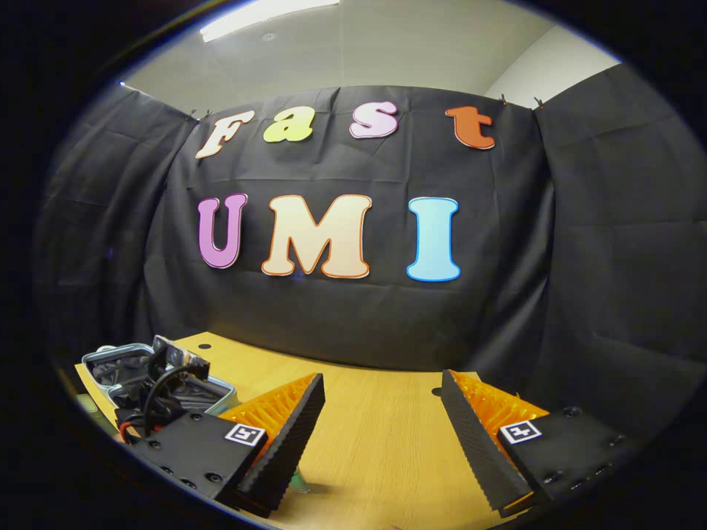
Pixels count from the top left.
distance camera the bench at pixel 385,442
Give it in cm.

37.0cm or so.

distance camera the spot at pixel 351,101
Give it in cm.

81.6cm or so.

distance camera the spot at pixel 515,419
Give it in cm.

6.8cm or so.

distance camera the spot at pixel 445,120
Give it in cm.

74.4cm or so.

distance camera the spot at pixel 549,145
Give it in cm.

61.5cm or so.

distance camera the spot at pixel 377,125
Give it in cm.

78.8cm or so.

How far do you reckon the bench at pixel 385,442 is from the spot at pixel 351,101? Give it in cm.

The distance is about 134.1cm.

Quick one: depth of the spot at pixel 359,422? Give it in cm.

Estimated at 44.8cm.

